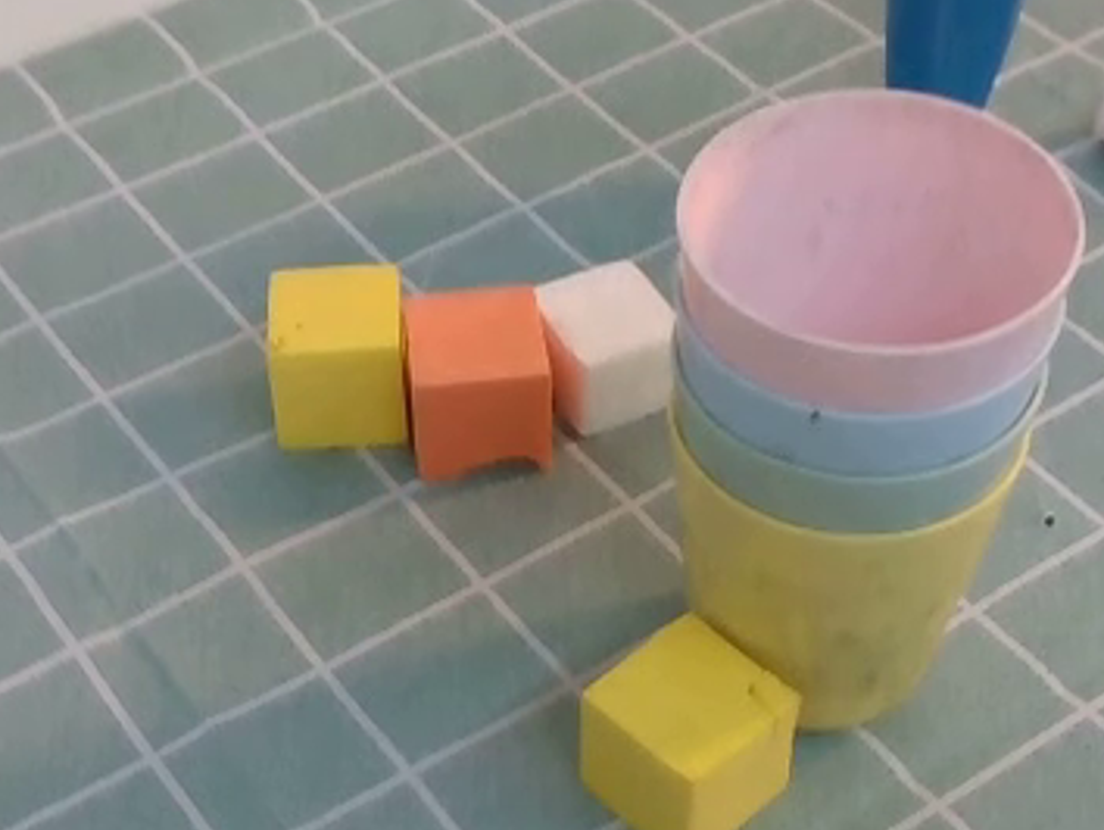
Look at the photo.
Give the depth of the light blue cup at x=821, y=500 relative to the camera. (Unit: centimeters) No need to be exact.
39 cm
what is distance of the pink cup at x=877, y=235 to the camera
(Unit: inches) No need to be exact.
16 in
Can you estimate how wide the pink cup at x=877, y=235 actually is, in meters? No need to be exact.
0.08 m
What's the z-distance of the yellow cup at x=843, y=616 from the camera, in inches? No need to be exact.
16 in
